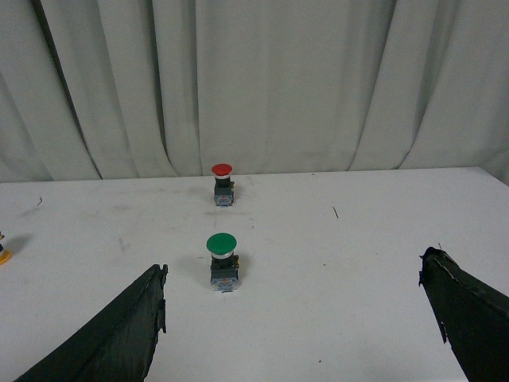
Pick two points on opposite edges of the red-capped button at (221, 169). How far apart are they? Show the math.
True size: about 3.7 cm
Opposite edges: (211, 169), (231, 169)
Apparent size = 231 - 211 = 20 px
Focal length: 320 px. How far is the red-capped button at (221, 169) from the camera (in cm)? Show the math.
Distance from the camera = focal length * true size / apparent size = 320 * 3.7 / 20 = 59.2 cm
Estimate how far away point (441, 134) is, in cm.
66.3
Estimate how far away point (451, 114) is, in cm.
63.4
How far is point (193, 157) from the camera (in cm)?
68.3
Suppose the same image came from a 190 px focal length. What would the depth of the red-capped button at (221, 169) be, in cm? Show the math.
Distance from the camera = focal length * true size / apparent size = 190 * 3.7 / 20 = 35.1 cm
